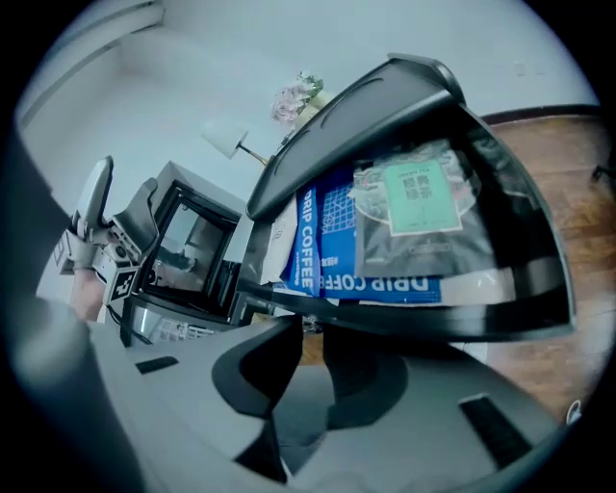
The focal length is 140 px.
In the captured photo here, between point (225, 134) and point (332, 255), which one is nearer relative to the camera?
point (332, 255)

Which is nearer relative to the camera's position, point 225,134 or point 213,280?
point 225,134

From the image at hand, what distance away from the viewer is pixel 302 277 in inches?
4.76

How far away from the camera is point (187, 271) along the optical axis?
4.392 feet

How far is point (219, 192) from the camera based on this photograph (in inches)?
34.75

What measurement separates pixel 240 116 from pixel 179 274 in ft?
5.48

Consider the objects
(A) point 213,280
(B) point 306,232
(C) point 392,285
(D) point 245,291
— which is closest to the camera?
(C) point 392,285

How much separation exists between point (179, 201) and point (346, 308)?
52.08 inches

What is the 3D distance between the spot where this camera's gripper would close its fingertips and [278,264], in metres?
0.05

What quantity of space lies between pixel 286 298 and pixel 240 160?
1.12 m

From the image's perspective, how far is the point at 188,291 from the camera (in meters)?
1.23

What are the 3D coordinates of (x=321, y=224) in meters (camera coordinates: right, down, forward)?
(0.010, -0.015, 0.114)

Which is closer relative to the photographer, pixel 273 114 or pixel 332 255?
pixel 332 255

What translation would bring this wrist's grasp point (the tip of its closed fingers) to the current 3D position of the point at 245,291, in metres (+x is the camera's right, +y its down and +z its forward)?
(-0.071, 0.005, 0.058)

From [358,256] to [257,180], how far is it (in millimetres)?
1101

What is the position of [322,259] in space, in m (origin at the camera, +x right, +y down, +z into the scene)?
(0.010, 0.011, 0.105)

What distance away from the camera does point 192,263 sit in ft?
4.56

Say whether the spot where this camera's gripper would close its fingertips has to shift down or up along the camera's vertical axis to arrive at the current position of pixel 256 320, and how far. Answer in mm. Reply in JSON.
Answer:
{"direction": "down", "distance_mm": 547}

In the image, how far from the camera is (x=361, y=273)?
0.08 m

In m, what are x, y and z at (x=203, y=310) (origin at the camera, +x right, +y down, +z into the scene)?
(-0.867, 0.544, 0.965)

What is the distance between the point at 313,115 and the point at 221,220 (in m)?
1.20

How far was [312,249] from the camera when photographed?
0.359ft

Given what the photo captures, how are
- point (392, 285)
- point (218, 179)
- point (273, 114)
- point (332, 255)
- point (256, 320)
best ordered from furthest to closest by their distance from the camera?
point (256, 320)
point (218, 179)
point (273, 114)
point (332, 255)
point (392, 285)

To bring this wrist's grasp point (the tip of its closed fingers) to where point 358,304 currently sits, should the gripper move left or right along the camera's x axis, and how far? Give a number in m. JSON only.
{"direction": "right", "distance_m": 0.041}

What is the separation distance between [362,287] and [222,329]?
1.34m

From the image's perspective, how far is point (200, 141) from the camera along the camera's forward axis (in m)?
0.72

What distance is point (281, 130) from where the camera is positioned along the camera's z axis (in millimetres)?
936
